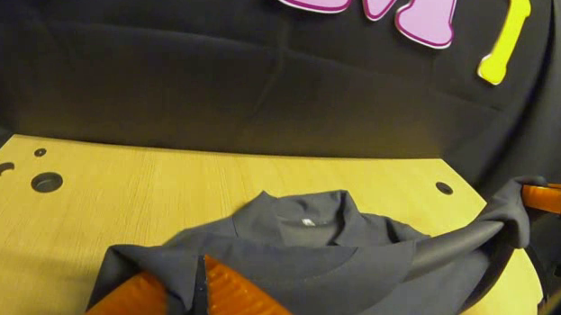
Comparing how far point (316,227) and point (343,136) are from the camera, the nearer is point (316,227).
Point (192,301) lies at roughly ten centimetres from the camera.
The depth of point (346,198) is fifty centimetres.
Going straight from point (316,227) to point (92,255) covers thirty-three centimetres.
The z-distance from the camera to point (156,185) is forty-three centimetres.
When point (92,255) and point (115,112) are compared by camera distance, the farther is point (115,112).
